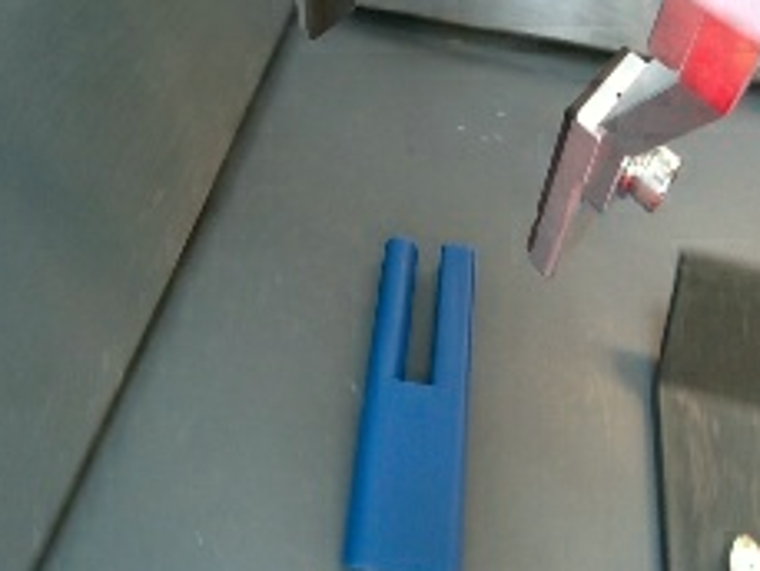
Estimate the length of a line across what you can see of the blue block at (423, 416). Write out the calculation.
Physical size: about 3.7 cm
Edge pixels: (363, 410), (465, 421)
Size in the image = sqrt((465 - 363)^2 + (421 - 410)^2) = 103 px
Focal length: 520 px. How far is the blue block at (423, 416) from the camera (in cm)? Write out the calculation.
Depth = focal length * physical size / size in the image = 520 * 3.7 / 103 = 18.7 cm
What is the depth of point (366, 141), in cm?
27.2
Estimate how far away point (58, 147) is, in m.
0.201
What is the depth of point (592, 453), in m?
0.196
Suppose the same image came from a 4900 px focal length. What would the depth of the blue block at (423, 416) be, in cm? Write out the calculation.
Depth = focal length * physical size / size in the image = 4900 * 3.7 / 103 = 176.0 cm
